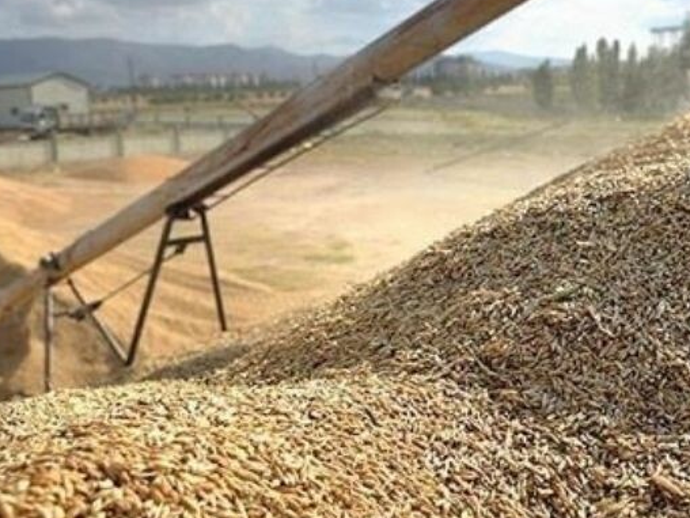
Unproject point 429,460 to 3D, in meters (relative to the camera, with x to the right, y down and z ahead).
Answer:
(0.22, 0.49, 2.10)

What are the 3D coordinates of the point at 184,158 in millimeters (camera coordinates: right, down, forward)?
(-5624, -3633, 30284)

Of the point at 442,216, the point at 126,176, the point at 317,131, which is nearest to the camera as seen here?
the point at 317,131

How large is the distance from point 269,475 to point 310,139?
11.9 ft

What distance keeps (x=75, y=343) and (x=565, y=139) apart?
1957cm

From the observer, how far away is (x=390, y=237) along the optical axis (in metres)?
14.3

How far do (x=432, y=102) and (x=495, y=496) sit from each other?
3704 cm

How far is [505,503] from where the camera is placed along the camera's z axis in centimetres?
199

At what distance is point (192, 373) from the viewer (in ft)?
14.4

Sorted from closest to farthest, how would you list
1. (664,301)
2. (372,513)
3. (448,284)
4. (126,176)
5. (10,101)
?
1. (372,513)
2. (664,301)
3. (448,284)
4. (126,176)
5. (10,101)

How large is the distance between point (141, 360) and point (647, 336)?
22.5 ft

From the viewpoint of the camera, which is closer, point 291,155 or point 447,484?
point 447,484

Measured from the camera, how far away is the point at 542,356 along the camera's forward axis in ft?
7.84

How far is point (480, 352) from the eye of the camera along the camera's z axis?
2.48m

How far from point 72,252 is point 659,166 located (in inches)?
175

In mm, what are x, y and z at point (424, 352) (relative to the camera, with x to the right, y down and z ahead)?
(251, 284, 2602)

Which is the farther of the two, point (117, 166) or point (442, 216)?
point (117, 166)

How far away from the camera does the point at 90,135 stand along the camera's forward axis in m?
32.7

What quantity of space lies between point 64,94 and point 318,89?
192ft

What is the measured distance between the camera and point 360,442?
6.98 ft

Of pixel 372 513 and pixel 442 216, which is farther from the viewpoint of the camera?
pixel 442 216

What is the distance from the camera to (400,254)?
41.8 ft

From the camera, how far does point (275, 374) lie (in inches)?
121
